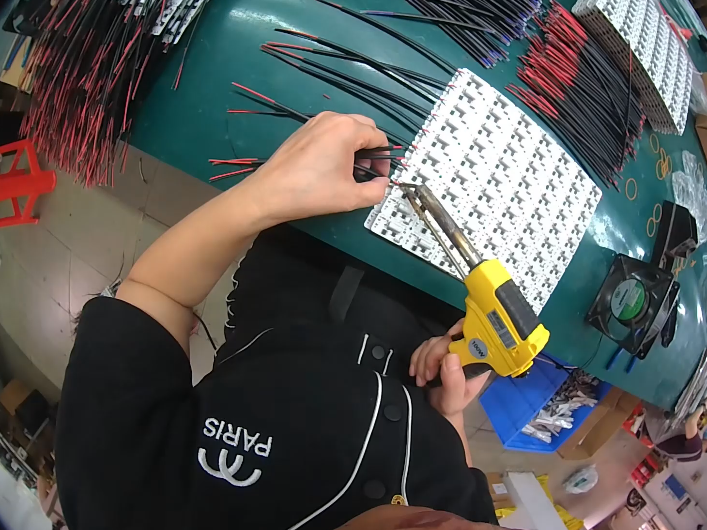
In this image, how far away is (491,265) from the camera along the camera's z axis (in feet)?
0.669

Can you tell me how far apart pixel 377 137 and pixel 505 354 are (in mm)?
193

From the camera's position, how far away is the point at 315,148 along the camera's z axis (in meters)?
0.192

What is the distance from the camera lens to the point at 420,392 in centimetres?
27.0

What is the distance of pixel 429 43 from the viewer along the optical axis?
0.232m

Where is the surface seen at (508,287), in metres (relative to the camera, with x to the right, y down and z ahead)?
(0.112, 0.016, 0.194)

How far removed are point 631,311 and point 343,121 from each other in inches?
16.15

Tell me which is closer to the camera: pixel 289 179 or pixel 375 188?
pixel 289 179

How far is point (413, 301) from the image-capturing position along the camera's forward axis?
1.468 feet

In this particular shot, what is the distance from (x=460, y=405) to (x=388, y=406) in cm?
8.4

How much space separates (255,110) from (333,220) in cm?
13.5

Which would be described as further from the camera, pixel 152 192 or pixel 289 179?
pixel 152 192

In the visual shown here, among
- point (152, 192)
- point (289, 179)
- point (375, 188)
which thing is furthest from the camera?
point (152, 192)

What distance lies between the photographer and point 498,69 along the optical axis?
242 mm

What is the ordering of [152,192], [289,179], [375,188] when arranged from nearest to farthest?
[289,179], [375,188], [152,192]

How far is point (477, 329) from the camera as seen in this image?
8.51 inches

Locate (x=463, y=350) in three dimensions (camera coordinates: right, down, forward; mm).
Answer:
(93, 74, 235)

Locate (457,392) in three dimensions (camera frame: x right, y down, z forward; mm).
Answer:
(89, 113, 234)

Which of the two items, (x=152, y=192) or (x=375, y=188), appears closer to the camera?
(x=375, y=188)

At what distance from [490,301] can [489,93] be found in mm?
211

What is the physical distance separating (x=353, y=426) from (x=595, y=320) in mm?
387

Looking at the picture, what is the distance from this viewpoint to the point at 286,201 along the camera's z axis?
0.198 m

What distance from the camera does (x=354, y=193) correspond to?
0.220m
